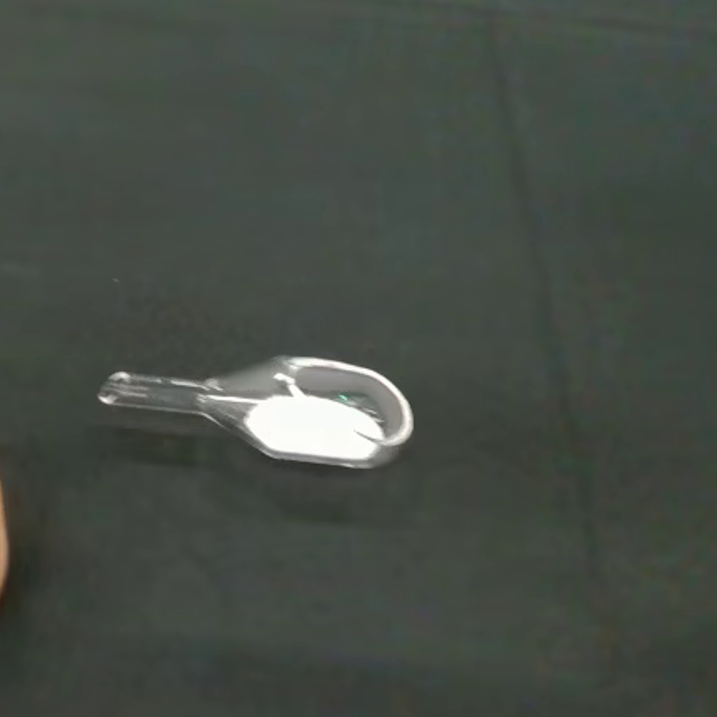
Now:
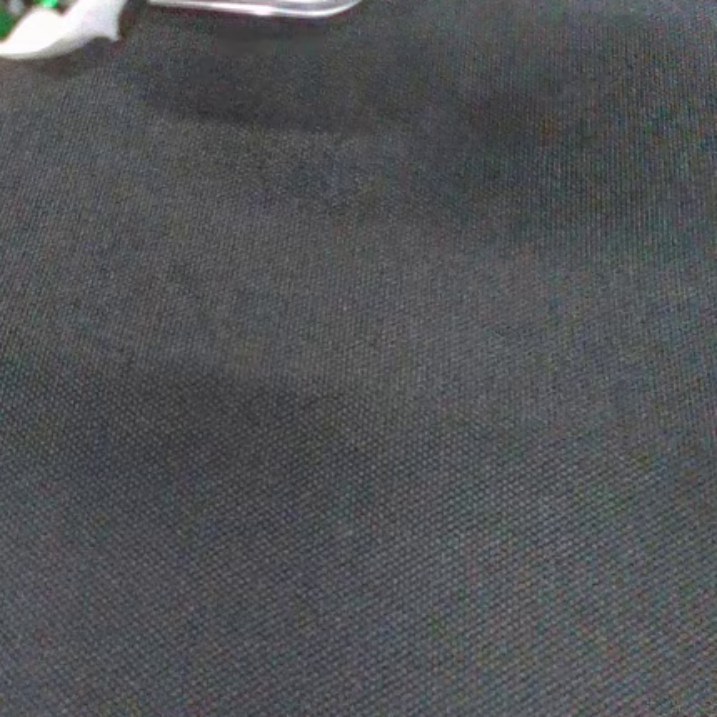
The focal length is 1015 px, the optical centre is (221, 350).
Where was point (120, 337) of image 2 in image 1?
[291, 635]
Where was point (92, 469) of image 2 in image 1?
[291, 703]
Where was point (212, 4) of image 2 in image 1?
[308, 456]
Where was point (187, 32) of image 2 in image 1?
[293, 468]
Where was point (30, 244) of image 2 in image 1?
[238, 586]
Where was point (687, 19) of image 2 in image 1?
[534, 463]
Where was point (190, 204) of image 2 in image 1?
[311, 563]
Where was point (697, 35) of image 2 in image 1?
[539, 472]
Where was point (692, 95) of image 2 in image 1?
[540, 505]
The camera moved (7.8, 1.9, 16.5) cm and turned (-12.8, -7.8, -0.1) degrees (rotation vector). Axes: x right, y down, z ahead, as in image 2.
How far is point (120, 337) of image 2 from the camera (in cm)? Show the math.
Match in image 1: (291, 635)
Lens distortion: small
Corrected for the turn = (291, 635) rotated by (12.8, 7.8, 0.1) degrees = (427, 404)
Shift in x = 427 - 120 = 307 px
Pixels from centre = 427 - 221 = 206 px
Depth = (focal length * move right - pixels from centre * move ahead) / shift = (1015 * 7.8 - 206 * 16.5) / 307 = (7917 - 3399) / 307 = 4518 / 307 = 14.7 cm
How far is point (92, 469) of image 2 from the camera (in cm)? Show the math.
Match in image 1: (291, 703)
Lens distortion: small
Corrected for the turn = (291, 703) rotated by (12.8, 7.8, 0.1) degrees = (425, 467)
Shift in x = 425 - 92 = 333 px
Pixels from centre = 425 - 221 = 204 px
Depth = (focal length * move right - pixels from centre * move ahead) / shift = (1015 * 7.8 - 204 * 16.5) / 333 = (7917 - 3366) / 333 = 4551 / 333 = 13.7 cm
